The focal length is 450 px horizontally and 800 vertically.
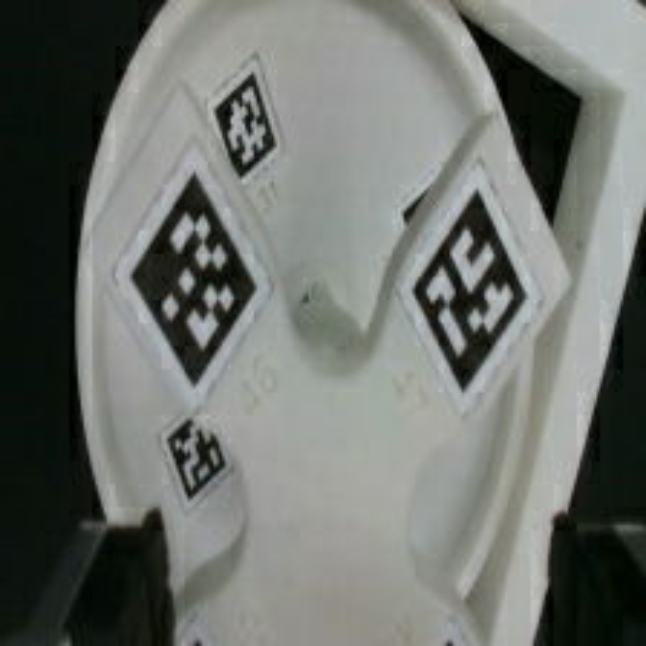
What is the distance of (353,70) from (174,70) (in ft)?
0.253

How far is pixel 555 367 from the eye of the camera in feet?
0.663

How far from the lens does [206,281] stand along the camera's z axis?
0.332ft

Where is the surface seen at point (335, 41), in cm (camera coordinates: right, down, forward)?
(0.4, -6.8, 20.1)

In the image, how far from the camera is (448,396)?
108mm

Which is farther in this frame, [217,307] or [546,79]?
[546,79]

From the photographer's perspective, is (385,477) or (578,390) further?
(578,390)

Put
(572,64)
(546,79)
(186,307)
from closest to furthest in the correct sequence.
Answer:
(186,307) < (572,64) < (546,79)

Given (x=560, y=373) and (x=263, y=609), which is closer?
(x=263, y=609)

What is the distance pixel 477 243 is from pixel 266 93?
124mm

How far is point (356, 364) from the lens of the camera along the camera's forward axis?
106 millimetres

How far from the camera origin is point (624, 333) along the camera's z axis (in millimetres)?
229

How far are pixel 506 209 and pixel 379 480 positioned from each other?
4.6 cm

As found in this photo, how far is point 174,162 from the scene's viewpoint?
98mm

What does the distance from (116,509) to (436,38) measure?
0.600 feet

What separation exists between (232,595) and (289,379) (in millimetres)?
33

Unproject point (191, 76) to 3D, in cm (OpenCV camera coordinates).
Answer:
(-5.9, -5.9, 19.7)

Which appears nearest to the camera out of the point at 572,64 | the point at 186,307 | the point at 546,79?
the point at 186,307

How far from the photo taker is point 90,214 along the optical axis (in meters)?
0.189

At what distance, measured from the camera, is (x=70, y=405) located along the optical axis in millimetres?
212

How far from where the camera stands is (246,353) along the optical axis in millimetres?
104

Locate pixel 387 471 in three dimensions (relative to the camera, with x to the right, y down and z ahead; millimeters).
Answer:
(14, 21, 109)
